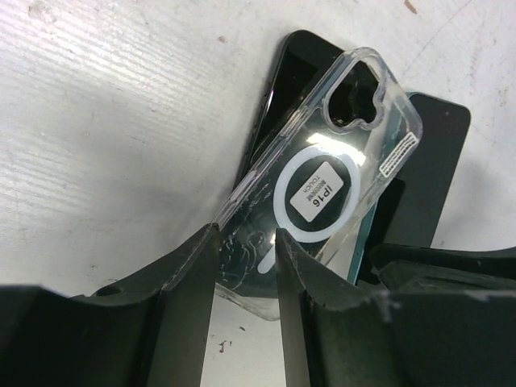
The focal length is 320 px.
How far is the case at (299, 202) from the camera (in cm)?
17.9
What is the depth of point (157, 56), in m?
0.140
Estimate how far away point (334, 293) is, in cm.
7.5
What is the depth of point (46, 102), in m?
0.127
